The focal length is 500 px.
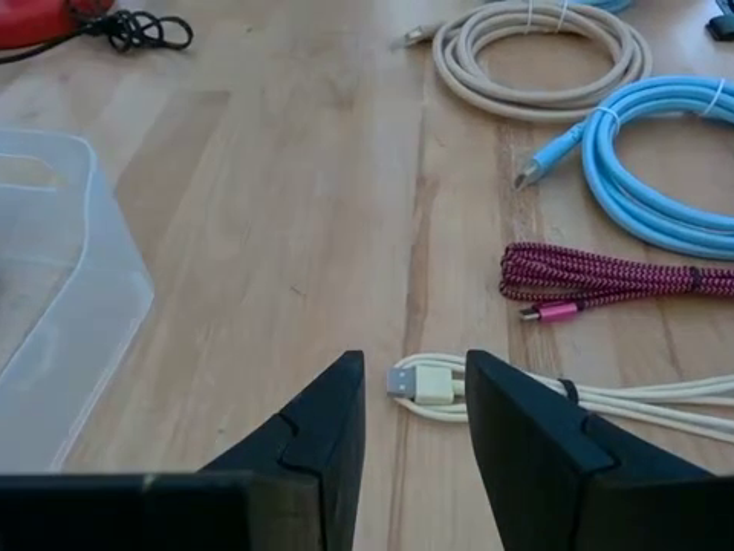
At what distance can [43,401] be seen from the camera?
194 mm

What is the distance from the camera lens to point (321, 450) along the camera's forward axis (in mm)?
64

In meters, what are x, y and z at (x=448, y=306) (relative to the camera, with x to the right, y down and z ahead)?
(0.039, 0.015, 0.239)

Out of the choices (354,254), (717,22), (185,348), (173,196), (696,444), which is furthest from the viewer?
(717,22)

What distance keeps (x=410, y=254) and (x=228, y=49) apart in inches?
10.59

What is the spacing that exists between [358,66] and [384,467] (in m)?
0.30

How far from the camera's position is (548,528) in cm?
6.8

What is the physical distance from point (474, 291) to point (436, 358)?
1.81 inches

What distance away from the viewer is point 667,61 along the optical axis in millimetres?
361

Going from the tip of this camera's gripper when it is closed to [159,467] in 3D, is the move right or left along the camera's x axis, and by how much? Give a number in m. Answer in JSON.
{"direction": "left", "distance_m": 0.094}

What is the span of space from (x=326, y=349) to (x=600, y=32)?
317 millimetres

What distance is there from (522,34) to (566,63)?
2.02 inches

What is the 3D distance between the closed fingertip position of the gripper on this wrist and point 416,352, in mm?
117

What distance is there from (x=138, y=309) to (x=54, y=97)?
0.792 ft

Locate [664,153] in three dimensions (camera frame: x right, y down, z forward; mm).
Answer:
(181, -74, 299)

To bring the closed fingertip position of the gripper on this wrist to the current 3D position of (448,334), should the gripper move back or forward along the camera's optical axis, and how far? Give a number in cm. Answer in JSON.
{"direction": "forward", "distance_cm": 12.0}

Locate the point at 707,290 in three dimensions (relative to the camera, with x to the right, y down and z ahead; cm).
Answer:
(15.5, 0.7, 22.4)

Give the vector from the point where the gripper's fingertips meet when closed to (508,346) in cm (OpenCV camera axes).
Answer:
(5.4, 1.2, 11.4)

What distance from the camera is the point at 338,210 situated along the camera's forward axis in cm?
28.4

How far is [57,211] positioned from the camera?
0.25 meters

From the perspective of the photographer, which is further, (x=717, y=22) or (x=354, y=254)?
(x=717, y=22)

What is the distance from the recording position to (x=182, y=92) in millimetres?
373

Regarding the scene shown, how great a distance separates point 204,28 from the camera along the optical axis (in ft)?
1.43

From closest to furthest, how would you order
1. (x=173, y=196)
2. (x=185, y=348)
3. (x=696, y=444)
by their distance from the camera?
(x=696, y=444), (x=185, y=348), (x=173, y=196)

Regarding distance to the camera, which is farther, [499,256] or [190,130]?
[190,130]

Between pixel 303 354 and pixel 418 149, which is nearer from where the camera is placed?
pixel 303 354

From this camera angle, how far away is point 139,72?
395 mm
